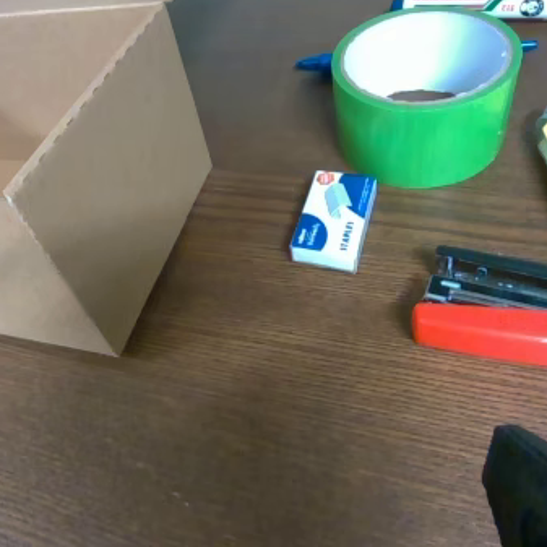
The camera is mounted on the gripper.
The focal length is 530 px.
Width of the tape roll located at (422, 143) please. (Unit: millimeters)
about 82 millimeters
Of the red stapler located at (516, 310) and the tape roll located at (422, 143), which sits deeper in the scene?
the tape roll
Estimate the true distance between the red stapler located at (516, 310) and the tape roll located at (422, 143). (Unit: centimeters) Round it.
about 9 centimeters
